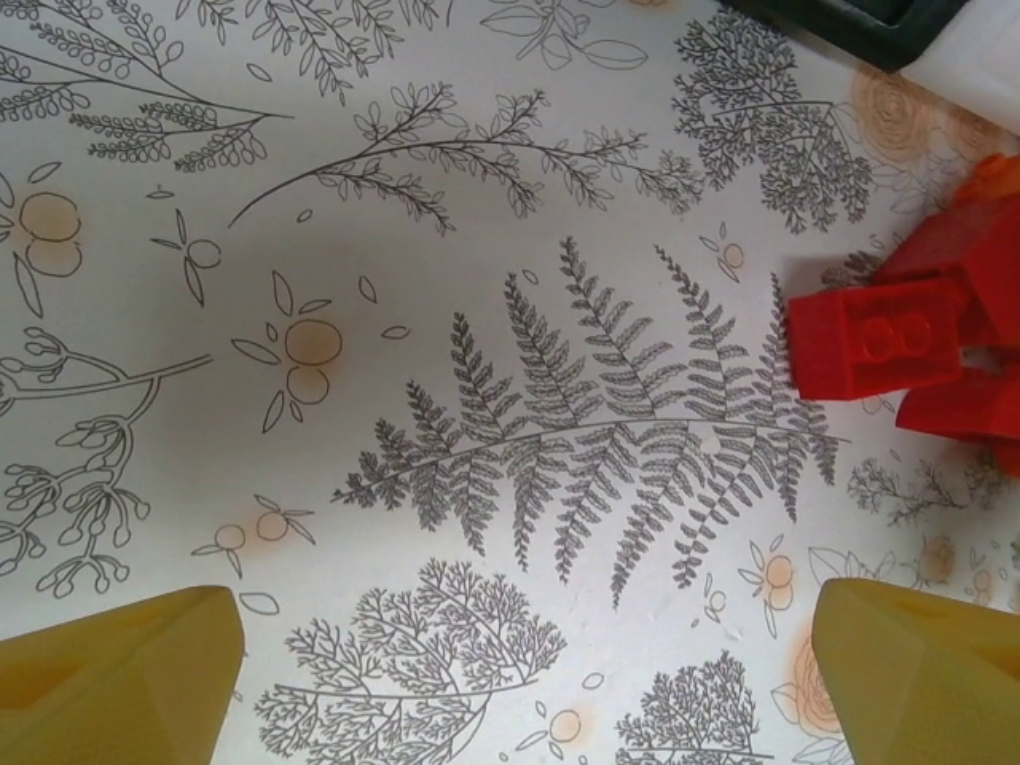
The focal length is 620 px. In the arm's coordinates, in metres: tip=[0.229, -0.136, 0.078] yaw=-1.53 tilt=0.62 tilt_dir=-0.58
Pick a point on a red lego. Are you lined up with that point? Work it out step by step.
Red lego: pixel (877, 338)
Where the gripper would land if it went straight down: (424, 532)
Offset right in the picture ≈ 0.130 m
Offset up in the picture ≈ 0.050 m
Picture right, in the arm's axes = (cos(yaw), sin(yaw)) = (cos(-1.53), sin(-1.53)) = (0.041, -0.999)
Picture up, in the arm's axes = (-sin(yaw), cos(yaw)) = (0.999, 0.041)
Move = offset right · picture right + offset up · picture up = 0.130 · (0.041, -0.999) + 0.050 · (0.999, 0.041) = (0.055, -0.128) m
New position = tip + move = (0.229, -0.136) + (0.055, -0.128) = (0.284, -0.264) m
Distance to move = √(0.055² + (-0.128)²) = 0.139 m
Lined up (within 0.02 m)? 0.139 ≥ 0.02, so no
